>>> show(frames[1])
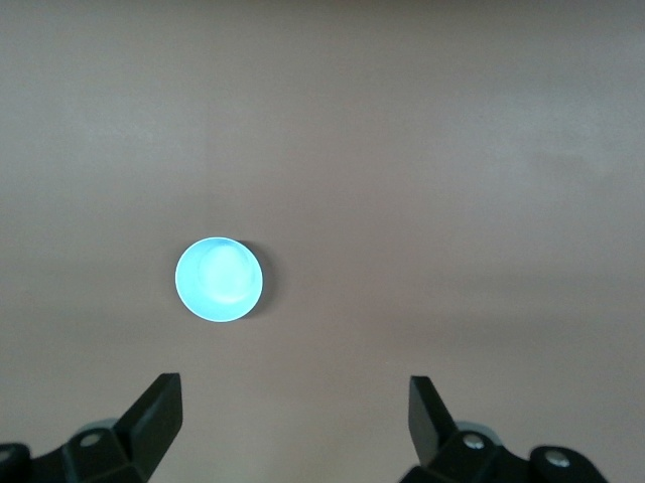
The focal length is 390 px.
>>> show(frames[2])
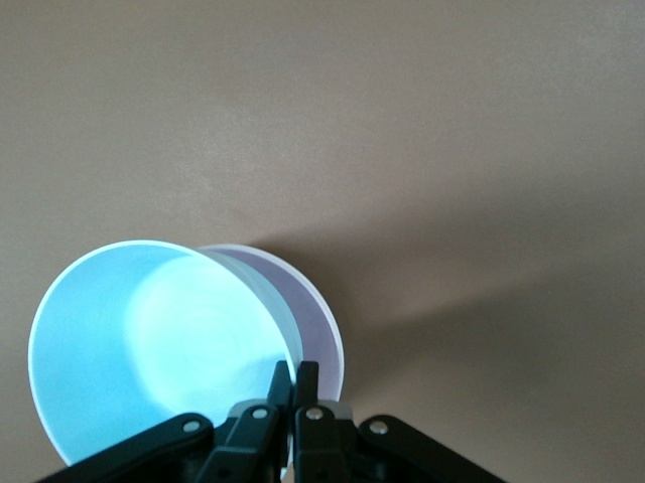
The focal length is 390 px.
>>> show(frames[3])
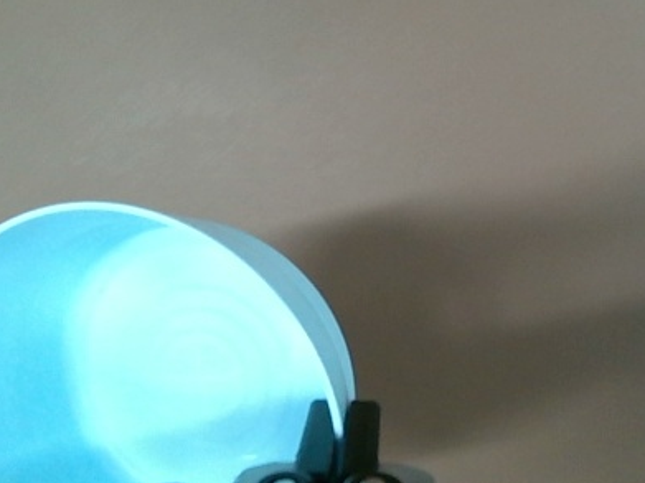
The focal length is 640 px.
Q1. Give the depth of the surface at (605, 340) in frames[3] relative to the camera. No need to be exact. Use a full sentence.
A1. The distance from the camera to the surface at (605, 340) in frames[3] comes out to 288 millimetres.

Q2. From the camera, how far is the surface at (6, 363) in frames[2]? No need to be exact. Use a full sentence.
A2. Measured from the camera, the surface at (6, 363) in frames[2] is 263 millimetres away.

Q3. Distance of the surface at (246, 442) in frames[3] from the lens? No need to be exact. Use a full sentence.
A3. From the lens, the surface at (246, 442) in frames[3] is about 202 millimetres away.

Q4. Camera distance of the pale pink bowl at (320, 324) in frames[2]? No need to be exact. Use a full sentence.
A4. Measured from the camera, the pale pink bowl at (320, 324) in frames[2] is 238 millimetres away.

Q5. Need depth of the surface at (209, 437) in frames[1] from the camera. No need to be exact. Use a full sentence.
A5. Seen from the camera, the surface at (209, 437) in frames[1] lies at a depth of 610 millimetres.

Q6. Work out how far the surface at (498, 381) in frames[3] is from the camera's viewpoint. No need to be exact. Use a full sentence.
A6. Relative to the camera, the surface at (498, 381) in frames[3] sits at a depth of 298 millimetres.

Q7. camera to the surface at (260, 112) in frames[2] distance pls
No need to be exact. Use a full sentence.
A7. The distance from the camera to the surface at (260, 112) in frames[2] is 233 millimetres.

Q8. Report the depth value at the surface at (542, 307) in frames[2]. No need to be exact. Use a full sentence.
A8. Measured from the camera, the surface at (542, 307) in frames[2] is 230 millimetres away.

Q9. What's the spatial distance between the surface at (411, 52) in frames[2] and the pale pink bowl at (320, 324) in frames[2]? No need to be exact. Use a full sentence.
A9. The direct distance between the surface at (411, 52) in frames[2] and the pale pink bowl at (320, 324) in frames[2] works out to 168 millimetres.

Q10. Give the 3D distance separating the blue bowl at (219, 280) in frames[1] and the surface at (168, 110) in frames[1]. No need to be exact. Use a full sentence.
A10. The distance of the blue bowl at (219, 280) in frames[1] from the surface at (168, 110) in frames[1] is about 252 millimetres.

